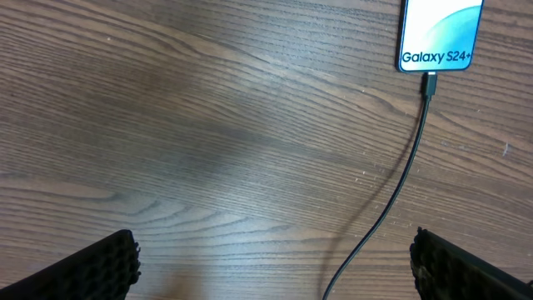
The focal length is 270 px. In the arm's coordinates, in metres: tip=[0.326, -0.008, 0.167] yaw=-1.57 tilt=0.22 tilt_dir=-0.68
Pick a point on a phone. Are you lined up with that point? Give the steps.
Phone: pixel (439, 21)
Spot straight below the gripper: (241, 133)
Offset right in the image ~ 0.181 m
Offset up in the image ~ 0.105 m
Image right, in the arm's axes = (cos(yaw), sin(yaw)) = (cos(-1.57), sin(-1.57)) = (0.001, -1.000)
Image up, in the arm's axes = (-sin(yaw), cos(yaw)) = (1.000, 0.001)
Move = offset right * image right + offset up * image up = 0.181 * (0.001, -1.000) + 0.105 * (1.000, 0.001) = (0.105, -0.181) m
New position = tip + move = (0.326, -0.008) + (0.105, -0.181) = (0.431, -0.189) m
Length of the move = sqrt(0.105**2 + (-0.181)**2) = 0.209 m
Lined up (within 0.02 m)? 0.209 >= 0.02, so no
